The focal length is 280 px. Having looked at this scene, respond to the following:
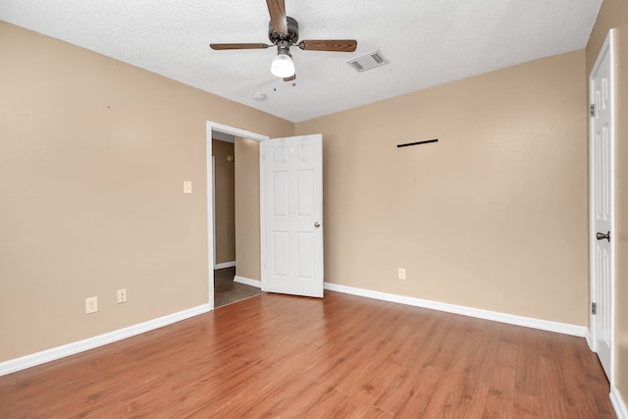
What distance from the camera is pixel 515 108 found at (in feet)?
8.68

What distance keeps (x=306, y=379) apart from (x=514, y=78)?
318 cm

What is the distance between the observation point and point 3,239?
1.95 meters

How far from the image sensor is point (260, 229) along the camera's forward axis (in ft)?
13.1

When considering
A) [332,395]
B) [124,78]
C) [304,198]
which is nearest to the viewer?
[332,395]

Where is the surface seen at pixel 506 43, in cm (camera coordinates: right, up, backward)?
(158, 136, -229)

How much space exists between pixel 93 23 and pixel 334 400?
9.95 feet

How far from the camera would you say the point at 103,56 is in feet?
7.90

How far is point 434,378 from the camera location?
1871mm

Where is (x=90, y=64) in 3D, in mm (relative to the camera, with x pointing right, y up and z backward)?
(-1879, 1223, -2342)

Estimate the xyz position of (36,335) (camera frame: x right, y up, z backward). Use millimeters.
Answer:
(-2061, -934, -2068)

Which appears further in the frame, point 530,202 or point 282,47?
point 530,202

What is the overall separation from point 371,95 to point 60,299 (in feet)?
11.7

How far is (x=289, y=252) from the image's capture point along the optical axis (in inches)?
147

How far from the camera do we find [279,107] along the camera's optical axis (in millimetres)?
3686

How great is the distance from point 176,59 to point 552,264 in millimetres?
3840

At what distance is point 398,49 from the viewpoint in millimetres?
2357

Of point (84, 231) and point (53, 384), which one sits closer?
point (53, 384)

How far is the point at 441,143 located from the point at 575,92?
1.12 metres

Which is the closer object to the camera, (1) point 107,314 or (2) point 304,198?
(1) point 107,314

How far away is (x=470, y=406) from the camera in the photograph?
5.25ft

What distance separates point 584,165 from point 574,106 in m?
0.52

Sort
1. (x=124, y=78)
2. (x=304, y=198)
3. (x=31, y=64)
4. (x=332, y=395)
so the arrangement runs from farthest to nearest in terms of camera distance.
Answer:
1. (x=304, y=198)
2. (x=124, y=78)
3. (x=31, y=64)
4. (x=332, y=395)
